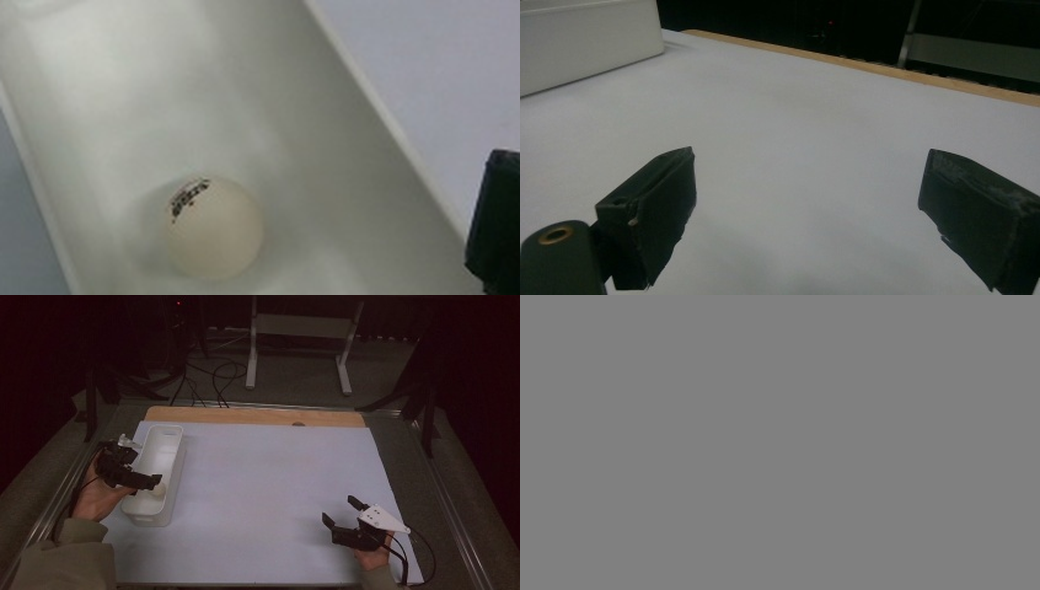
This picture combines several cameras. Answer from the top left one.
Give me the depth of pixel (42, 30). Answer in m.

0.237 m

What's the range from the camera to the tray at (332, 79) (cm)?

15.7 cm

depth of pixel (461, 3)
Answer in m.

0.263 m

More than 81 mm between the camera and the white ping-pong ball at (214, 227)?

yes

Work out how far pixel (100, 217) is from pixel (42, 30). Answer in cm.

10.0 cm

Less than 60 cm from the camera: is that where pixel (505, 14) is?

yes

